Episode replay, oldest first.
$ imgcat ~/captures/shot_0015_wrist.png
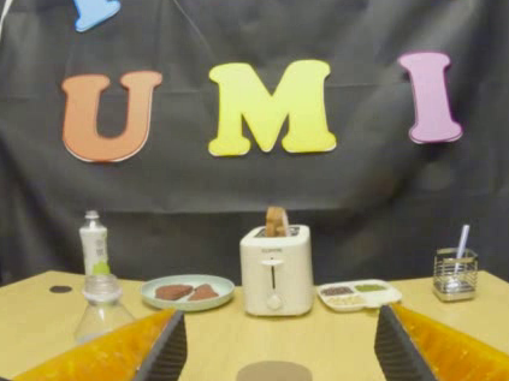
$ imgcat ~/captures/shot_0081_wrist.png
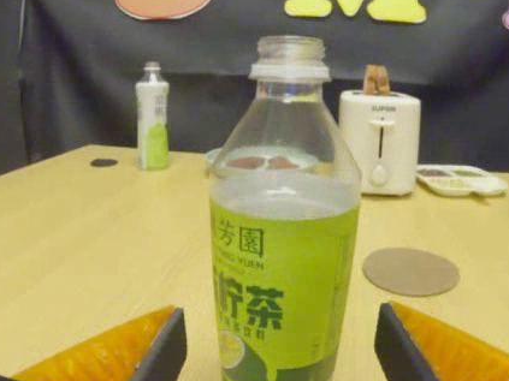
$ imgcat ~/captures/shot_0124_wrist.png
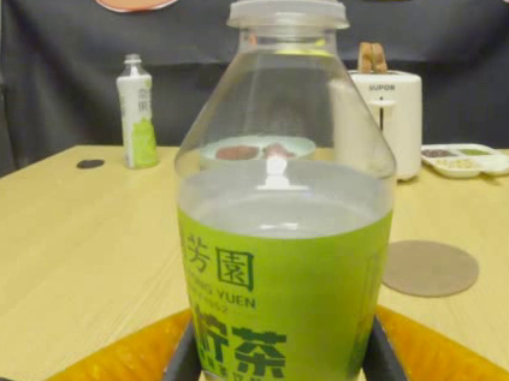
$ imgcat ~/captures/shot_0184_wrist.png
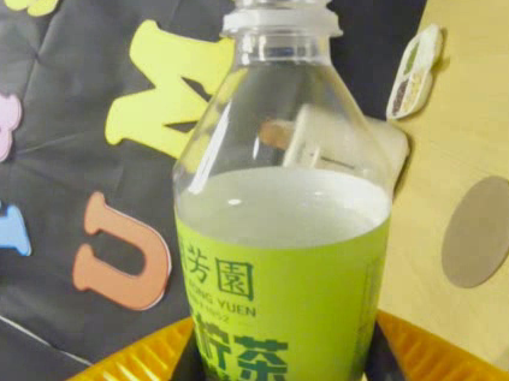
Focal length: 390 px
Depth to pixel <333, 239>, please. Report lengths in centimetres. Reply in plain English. Roughly 9.5 centimetres from the viewpoint.
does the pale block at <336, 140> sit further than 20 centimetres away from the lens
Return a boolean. false
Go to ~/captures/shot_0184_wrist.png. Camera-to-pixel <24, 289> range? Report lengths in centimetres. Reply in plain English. The depth is 105.2 centimetres.
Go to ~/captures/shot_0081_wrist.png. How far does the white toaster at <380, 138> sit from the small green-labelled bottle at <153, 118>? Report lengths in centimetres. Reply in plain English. I'd say 38.3 centimetres.
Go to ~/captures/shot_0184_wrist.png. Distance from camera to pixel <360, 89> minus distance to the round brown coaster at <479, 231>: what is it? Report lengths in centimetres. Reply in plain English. Pixel <360, 89> sits 46.0 centimetres further back.
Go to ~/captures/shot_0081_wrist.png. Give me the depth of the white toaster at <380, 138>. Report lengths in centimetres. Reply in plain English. 52.8 centimetres or so.
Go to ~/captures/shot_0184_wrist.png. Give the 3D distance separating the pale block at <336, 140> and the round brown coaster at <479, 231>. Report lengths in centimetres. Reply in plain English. I'd say 28.8 centimetres.
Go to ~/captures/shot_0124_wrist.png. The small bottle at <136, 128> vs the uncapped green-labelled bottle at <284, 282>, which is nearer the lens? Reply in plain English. Closer: the uncapped green-labelled bottle
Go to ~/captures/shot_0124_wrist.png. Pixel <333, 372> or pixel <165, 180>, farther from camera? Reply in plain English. That's pixel <165, 180>.
